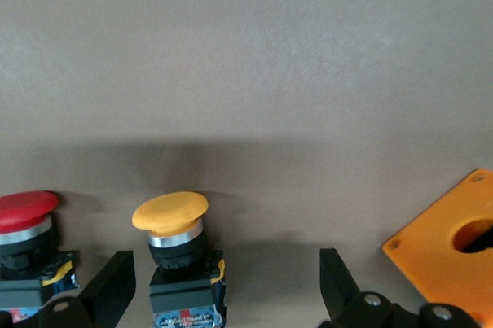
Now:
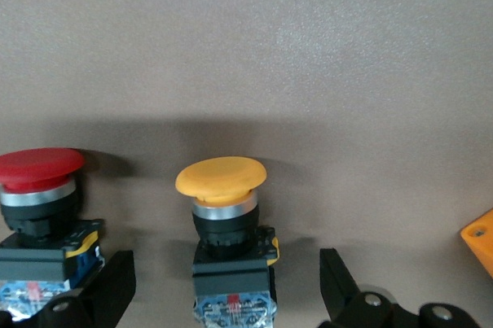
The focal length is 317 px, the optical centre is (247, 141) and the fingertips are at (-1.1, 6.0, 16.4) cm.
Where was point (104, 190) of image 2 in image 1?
[77, 223]
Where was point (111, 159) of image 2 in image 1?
[82, 197]
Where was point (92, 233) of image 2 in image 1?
[66, 263]
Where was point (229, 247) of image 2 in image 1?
[178, 270]
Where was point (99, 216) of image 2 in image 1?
[73, 248]
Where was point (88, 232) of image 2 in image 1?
[63, 262]
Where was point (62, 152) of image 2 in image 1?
[38, 196]
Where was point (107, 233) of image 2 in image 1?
[82, 261]
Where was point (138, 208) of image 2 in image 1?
[107, 238]
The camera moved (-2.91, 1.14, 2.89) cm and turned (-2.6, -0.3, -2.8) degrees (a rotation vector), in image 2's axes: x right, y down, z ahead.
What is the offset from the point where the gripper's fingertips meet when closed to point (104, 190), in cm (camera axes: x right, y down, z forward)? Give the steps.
Match in image 1: (77, 223)
Lens distortion: small
With the camera's turn undone = (77, 223) rotated by (2.6, 0.3, 2.8) degrees = (77, 199)
Shift in x = 77 - 104 = -27 px
Pixels from centre = 77 - 247 = -170 px
Depth = (focal length · move right - pixels from centre · move ahead) / shift = (317 · (-2.91) - (-170) · 2.89) / (-27) = (-922.47 - (-491.3)) / (-27) = -431.17 / (-27) = 16.0 cm
Right of the camera = (x - centre x) · depth / focal length = (104 - 247) · 16.0 / 317 = -7.2 cm
Down from the camera = (y - centre y) · depth / focal length = (190 - 141) · 16.0 / 317 = 2.5 cm
From the fingertips = (right, down, depth) - fingertips = (-7.2, 2.5, 16.0) - (-1.1, 6.0, 16.4) = (-6.1, -3.5, -0.4) cm
Between the fingers? no
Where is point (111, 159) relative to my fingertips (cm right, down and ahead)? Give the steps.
Match in image 1: (82, 197)
Lens distortion: small
With the camera's turn undone = (82, 197) rotated by (2.6, 0.3, 2.8) degrees = (83, 174)
Shift in x = 83 - 111 = -28 px
Pixels from centre = 83 - 247 = -164 px
Depth = (focal length · move right - pixels from centre · move ahead) / shift = (317 · (-2.91) - (-164) · 2.89) / (-28) = (-922.47 - (-473.96)) / (-28) = -448.51 / (-28) = 16.0 cm
Right of the camera = (x - centre x) · depth / focal length = (111 - 247) · 16.0 / 317 = -6.9 cm
Down from the camera = (y - centre y) · depth / focal length = (159 - 141) · 16.0 / 317 = 0.9 cm
From the fingertips = (right, down, depth) - fingertips = (-6.9, 0.9, 16.0) - (-1.1, 6.0, 16.4) = (-5.8, -5.1, -0.4) cm
Between the fingers? no
